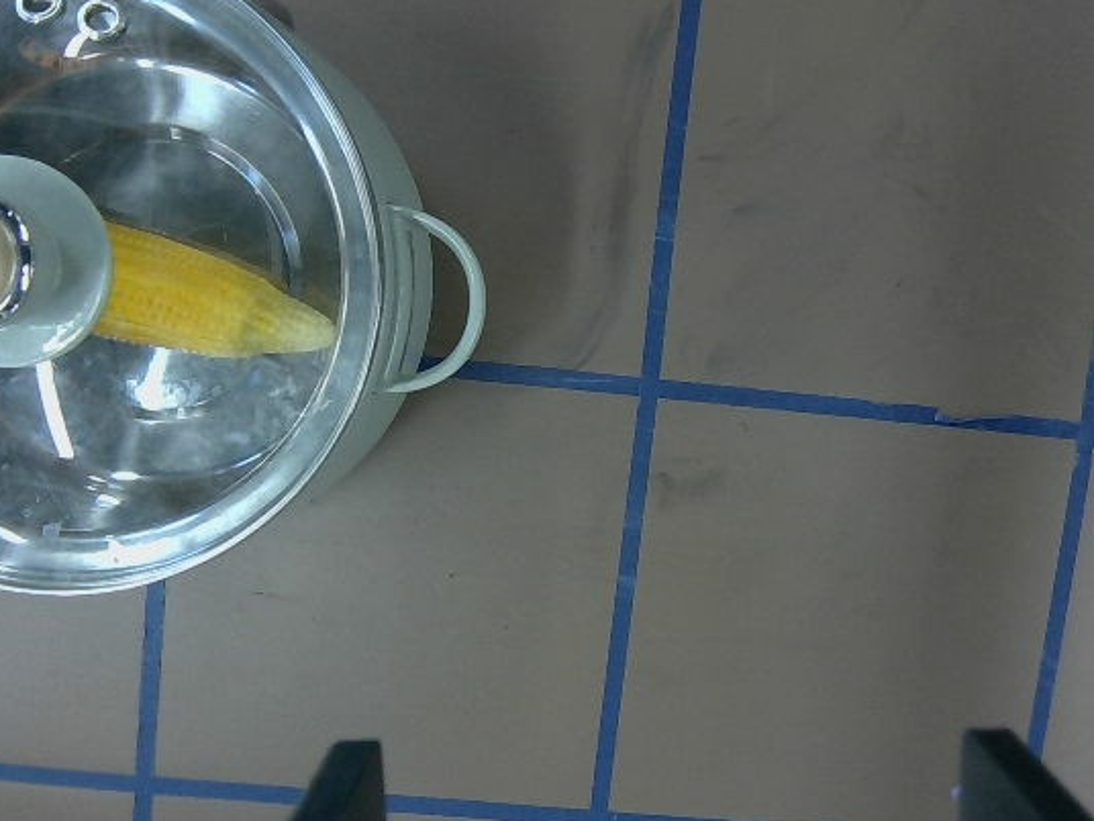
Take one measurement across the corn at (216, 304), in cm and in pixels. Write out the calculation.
Real size ≈ 4.3 cm
Edge pixels: (206, 354), (226, 256)
Apparent size = √((226 - 206)² + (354 - 256)²) = 100 px
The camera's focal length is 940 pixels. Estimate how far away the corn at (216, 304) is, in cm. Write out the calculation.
Distance from the camera = focal length × real size / apparent size = 940 × 4.3 / 100 = 40.4 cm
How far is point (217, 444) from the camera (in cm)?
40.5
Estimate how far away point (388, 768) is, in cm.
50.3
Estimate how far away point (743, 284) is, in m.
0.48
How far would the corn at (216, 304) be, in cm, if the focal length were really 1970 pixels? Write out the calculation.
Distance from the camera = focal length × real size / apparent size = 1970 × 4.3 / 100 = 84.7 cm
